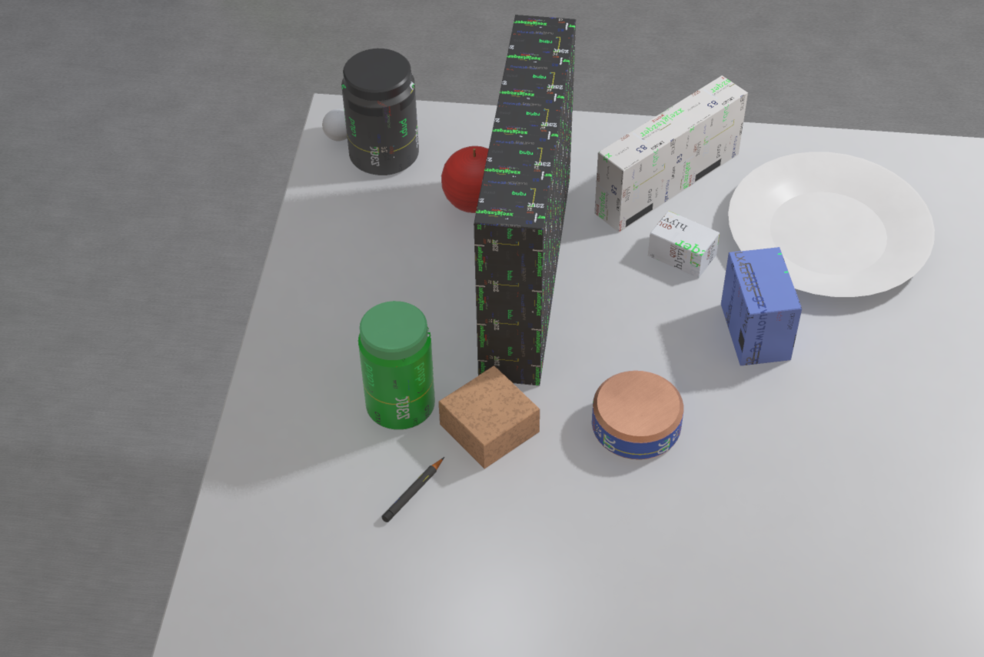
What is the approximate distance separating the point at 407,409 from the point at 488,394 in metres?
0.077

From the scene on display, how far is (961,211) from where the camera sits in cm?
163.3

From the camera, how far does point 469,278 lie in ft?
5.176

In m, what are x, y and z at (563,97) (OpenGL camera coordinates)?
(0.067, 0.217, -1.433)

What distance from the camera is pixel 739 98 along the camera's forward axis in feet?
5.327

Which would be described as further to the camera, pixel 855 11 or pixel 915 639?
pixel 855 11

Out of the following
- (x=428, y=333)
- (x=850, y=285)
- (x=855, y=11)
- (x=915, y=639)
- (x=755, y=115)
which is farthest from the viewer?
(x=855, y=11)

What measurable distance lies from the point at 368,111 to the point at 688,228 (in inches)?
14.01

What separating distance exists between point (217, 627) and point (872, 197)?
823 mm

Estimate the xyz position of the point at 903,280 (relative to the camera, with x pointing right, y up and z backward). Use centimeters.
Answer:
(41.6, 4.9, -154.2)

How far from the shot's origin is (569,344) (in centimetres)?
151.9

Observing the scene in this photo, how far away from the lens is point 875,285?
5.065ft

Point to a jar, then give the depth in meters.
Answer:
[397,365], 1.374 meters

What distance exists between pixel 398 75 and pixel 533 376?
1.195 feet

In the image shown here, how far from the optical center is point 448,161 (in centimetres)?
161.1

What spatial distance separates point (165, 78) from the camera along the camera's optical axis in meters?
2.786

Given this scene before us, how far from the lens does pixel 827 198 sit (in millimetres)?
1643

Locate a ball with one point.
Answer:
(335, 125)

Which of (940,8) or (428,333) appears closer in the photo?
(428,333)
